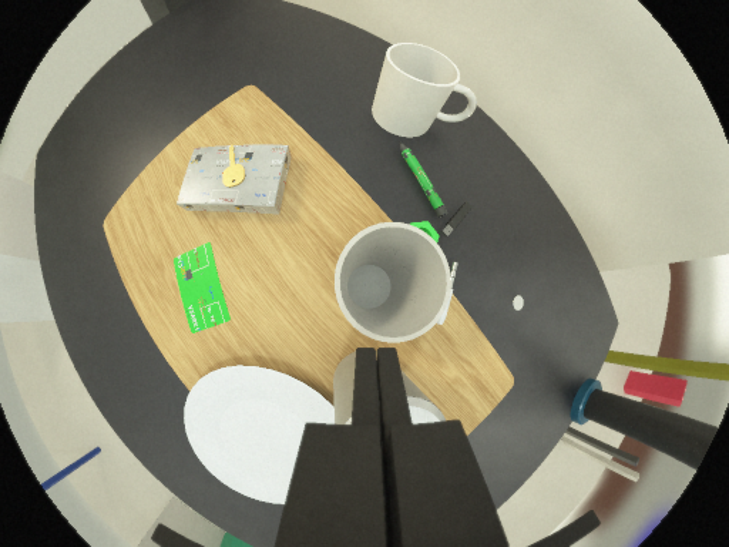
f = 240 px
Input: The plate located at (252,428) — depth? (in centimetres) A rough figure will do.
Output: Depth: 20 centimetres.
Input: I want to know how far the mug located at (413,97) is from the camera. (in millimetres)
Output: 190 millimetres, roughly.
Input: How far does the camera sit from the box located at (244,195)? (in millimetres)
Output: Depth: 202 millimetres.
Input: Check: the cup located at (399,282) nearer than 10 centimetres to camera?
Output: no
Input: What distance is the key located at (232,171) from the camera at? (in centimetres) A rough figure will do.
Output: 20 centimetres, roughly.
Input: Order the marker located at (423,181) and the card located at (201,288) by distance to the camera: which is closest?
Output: The card, I think.
